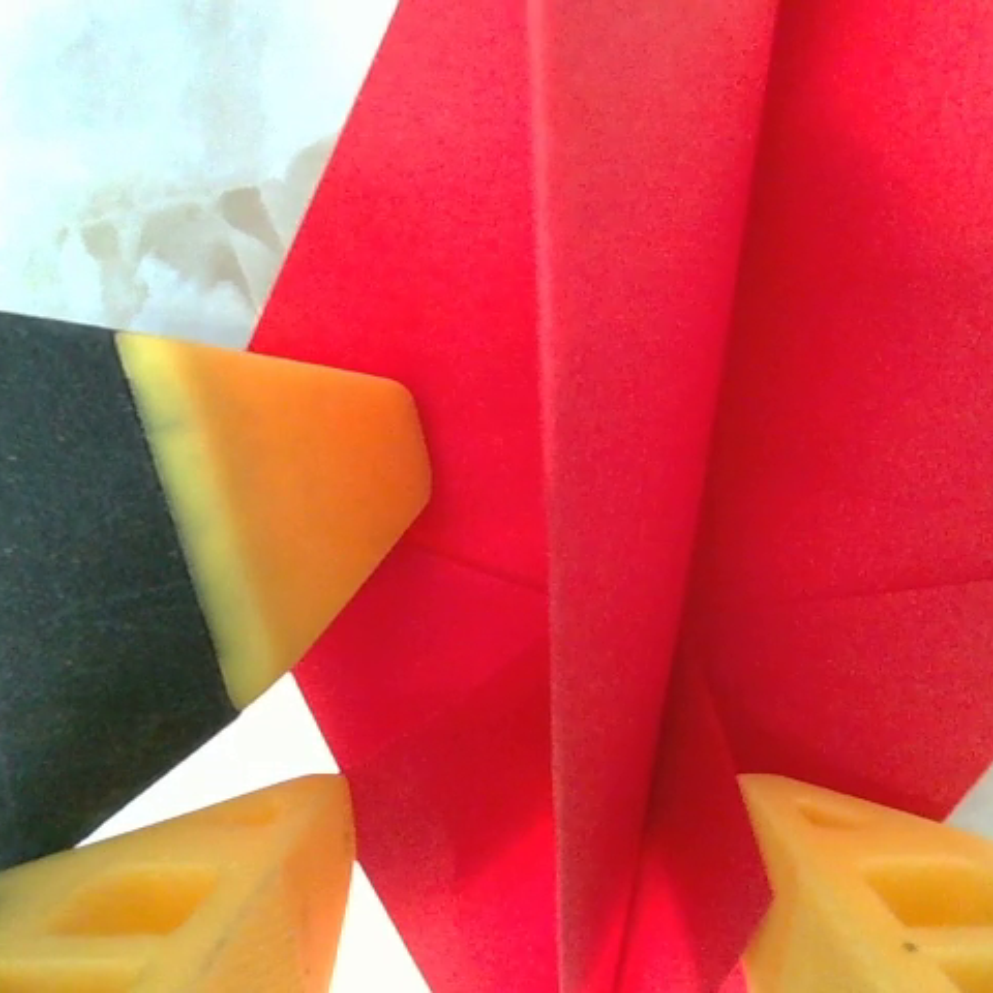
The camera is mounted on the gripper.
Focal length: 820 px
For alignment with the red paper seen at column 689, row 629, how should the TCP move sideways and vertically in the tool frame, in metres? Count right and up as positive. [+0.018, +0.017]
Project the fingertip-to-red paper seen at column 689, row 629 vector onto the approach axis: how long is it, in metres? 0.013
